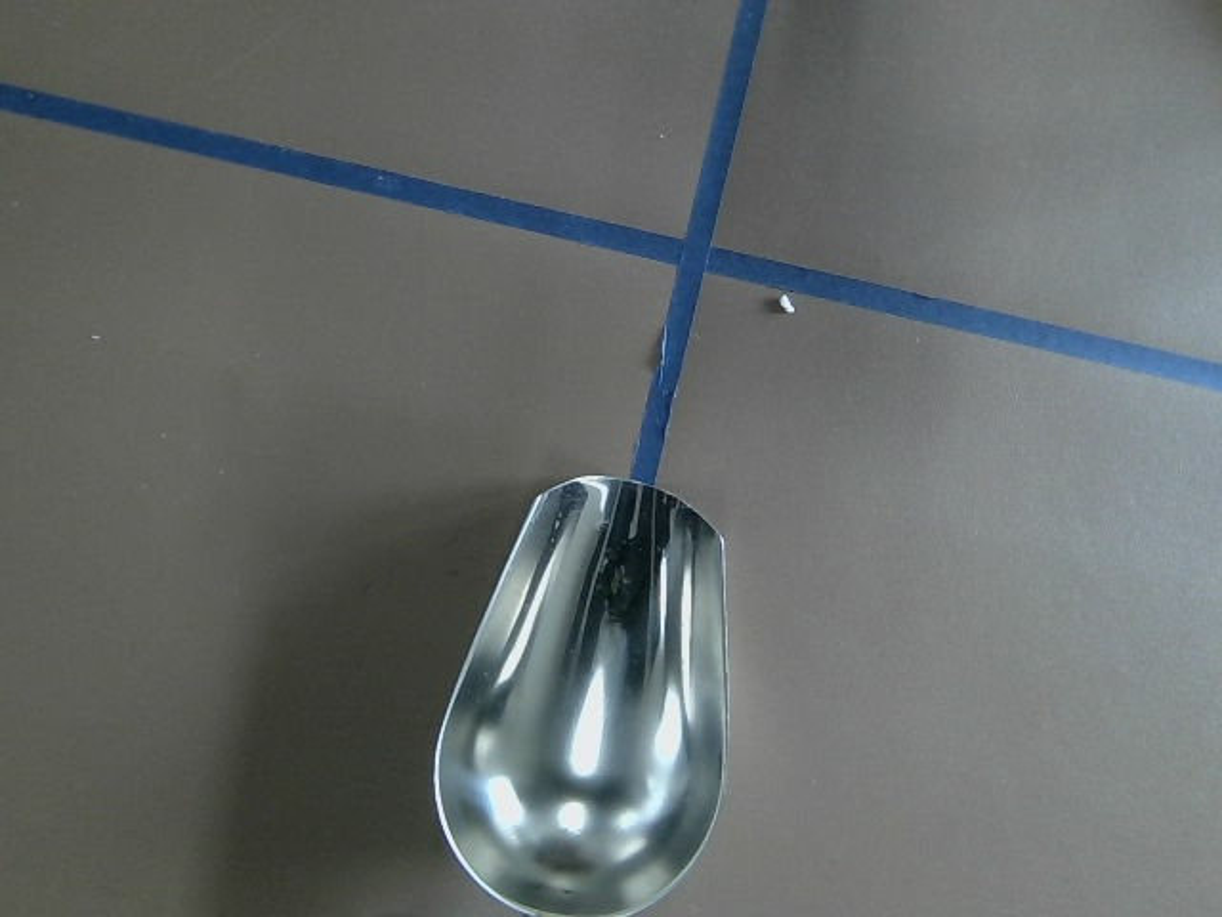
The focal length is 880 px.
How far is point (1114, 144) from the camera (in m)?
0.344
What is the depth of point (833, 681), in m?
0.339
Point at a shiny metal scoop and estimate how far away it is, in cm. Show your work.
Location: (579, 772)
Edge pixels: (454, 690), (727, 703)
Size in pixels = √((727 − 454)² + (703 − 690)²) = 273 px
Physical size ≈ 9.7 cm
Distance = focal length × physical size / size in pixels = 880 × 9.7 / 273 = 31.3 cm
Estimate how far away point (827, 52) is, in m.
0.343
